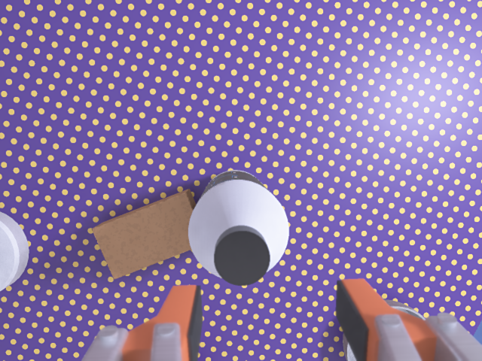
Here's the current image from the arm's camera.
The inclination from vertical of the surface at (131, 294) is 90°.
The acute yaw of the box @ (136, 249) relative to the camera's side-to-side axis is 21°.
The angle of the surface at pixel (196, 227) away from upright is 30°.
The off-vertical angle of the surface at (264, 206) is 30°.
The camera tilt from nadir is 6°.
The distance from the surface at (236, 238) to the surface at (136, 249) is 7.5 inches.
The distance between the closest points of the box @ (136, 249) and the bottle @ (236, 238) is 0.2 inches.
